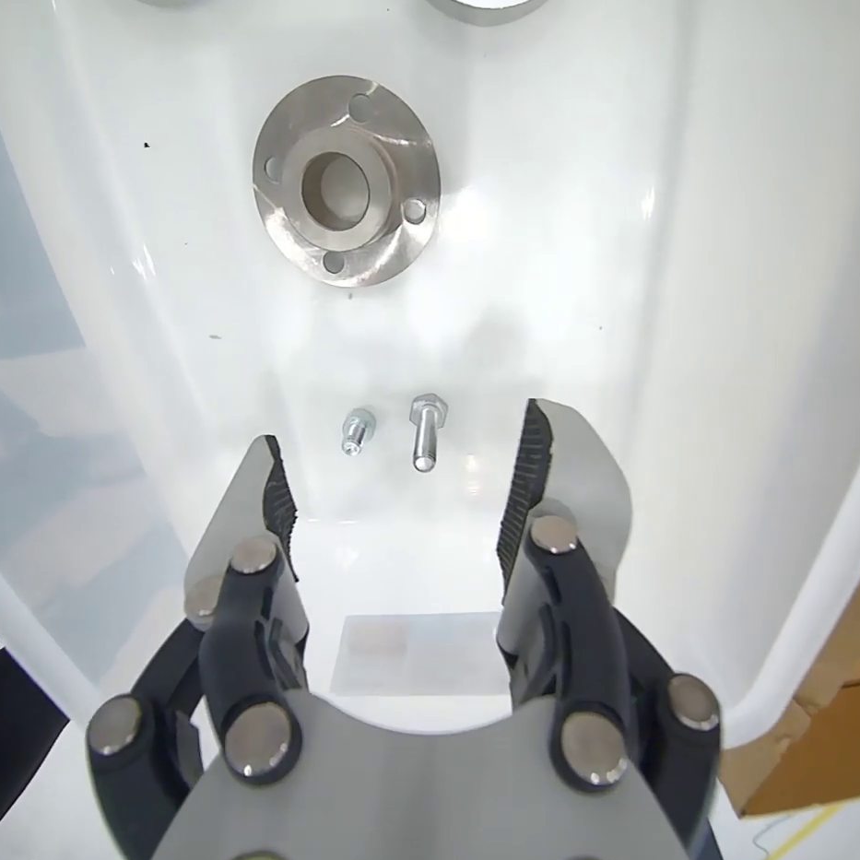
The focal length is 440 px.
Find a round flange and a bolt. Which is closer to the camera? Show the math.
Round flange: pixel (336, 215), depth ≈ 13.5 cm
Bolt: pixel (361, 425), depth ≈ 17.3 cm
Compare the depths: 13.5 < 17.3
Closer: round flange
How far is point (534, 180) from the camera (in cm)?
13.3
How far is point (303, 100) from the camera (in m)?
0.117
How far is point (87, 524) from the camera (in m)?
0.147
